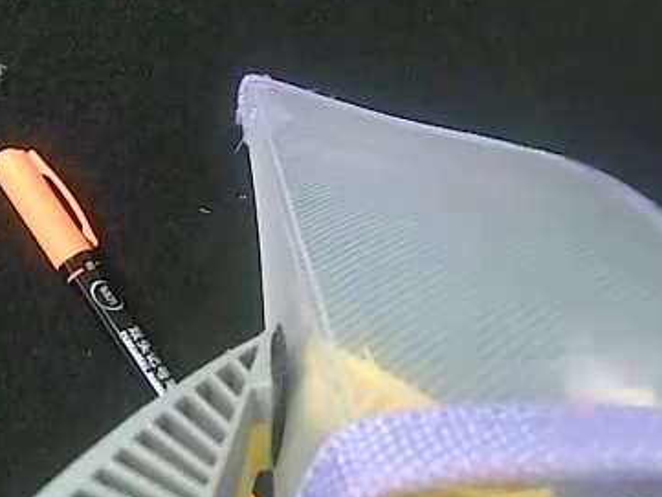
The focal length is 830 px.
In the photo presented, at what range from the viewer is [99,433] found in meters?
0.254

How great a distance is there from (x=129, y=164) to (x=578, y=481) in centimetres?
21.5

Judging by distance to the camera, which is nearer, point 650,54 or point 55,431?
point 55,431

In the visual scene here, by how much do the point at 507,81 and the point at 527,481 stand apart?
9.58 inches

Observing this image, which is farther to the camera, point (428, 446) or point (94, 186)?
point (94, 186)

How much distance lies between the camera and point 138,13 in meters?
0.296

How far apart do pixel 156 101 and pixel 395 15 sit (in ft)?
0.316

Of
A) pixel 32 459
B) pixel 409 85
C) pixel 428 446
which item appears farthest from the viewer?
pixel 409 85

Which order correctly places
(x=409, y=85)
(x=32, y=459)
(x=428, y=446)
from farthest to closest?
(x=409, y=85) → (x=32, y=459) → (x=428, y=446)

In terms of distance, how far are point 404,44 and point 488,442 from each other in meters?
0.238

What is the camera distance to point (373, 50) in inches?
12.17

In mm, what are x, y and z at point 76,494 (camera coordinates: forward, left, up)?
(97, 29, -28)

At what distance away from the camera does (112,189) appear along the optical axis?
276 millimetres

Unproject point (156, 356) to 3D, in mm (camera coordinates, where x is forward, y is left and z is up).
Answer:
(263, 54, -34)

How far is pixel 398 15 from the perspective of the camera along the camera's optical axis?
315 mm

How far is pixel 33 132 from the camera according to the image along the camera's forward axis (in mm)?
277

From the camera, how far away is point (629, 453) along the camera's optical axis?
9.6 cm

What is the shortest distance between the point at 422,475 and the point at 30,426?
188mm

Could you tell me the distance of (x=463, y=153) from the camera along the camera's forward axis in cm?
28.2

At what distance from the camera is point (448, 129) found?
0.304m

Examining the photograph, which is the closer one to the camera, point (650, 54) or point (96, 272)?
point (96, 272)

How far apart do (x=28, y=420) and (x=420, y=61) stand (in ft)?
0.599

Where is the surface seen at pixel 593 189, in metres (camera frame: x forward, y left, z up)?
(0.289, -0.092, 0.021)
